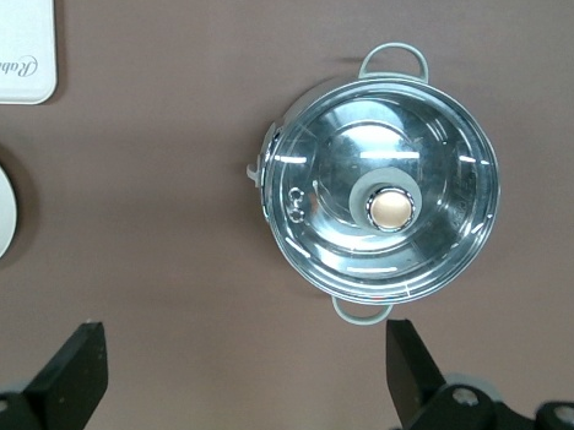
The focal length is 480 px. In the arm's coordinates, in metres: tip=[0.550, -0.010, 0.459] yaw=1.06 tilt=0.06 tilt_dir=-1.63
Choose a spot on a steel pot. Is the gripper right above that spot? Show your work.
Steel pot: at (374, 173)
Spot straight below the gripper: (282, 166)
Error right in the picture ~ 0.091 m
Error up in the picture ~ -0.001 m
Picture right, in the arm's axes = (cos(yaw), sin(yaw)) = (cos(1.06), sin(1.06)) = (0.489, 0.872)
Picture up, in the arm's axes = (-sin(yaw), cos(yaw)) = (-0.872, 0.489)
Move = error right * picture right + error up * picture up = 0.091 * (0.489, 0.872) + (-0.001) * (-0.872, 0.489) = (0.045, 0.079) m
Target = tip + move = (0.550, -0.010) + (0.045, 0.079) = (0.595, 0.069) m
Distance to move = sqrt(0.045**2 + 0.079**2) = 0.091 m
Lined up (within 0.02 m)? 0.091 >= 0.02, so no
